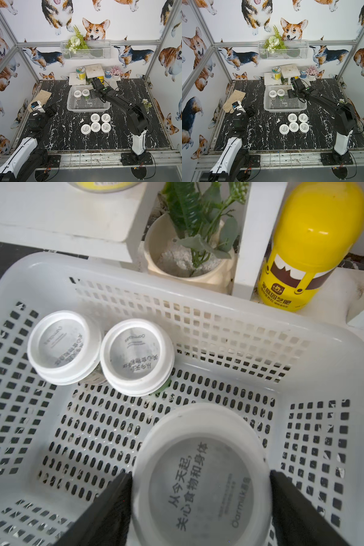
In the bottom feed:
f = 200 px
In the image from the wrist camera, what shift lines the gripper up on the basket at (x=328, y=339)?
Shift 4.3 inches to the right and 1.1 inches up.
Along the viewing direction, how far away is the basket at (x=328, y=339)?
I'd estimate 6.9 inches.
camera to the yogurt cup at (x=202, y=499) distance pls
I'd say 3.3 inches.
